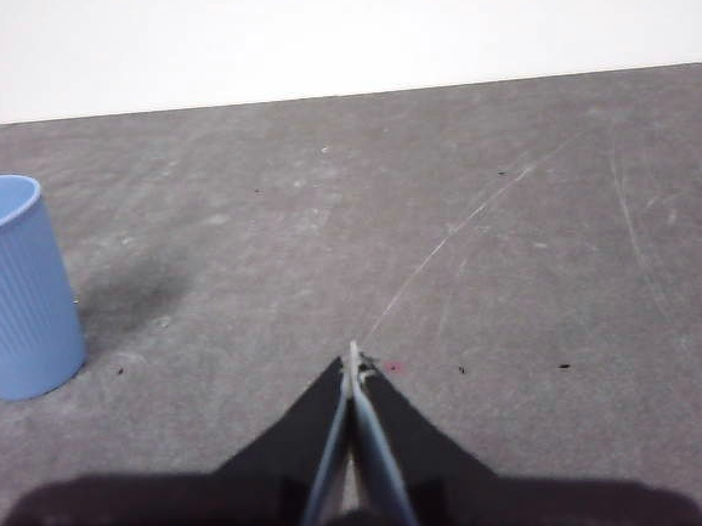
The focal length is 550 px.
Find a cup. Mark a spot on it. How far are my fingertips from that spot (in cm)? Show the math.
Where the fingertips would meet: pixel (351, 369), depth ≈ 13.4 cm
Cup: pixel (17, 327), depth ≈ 27.9 cm
Forward = object depth - fingertip depth = 27.9 - 13.4 = 14.5 cm
Right of the fingertips ≈ -16.9 cm
Down from the fingertips ≈ 0.6 cm
Total distance = √(forward² + right² + down²) = √(14.5² + (-16.9)² + 0.6²) = 22.3 cm
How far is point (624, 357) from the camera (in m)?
0.284
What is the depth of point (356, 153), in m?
0.547
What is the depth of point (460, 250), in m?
0.383
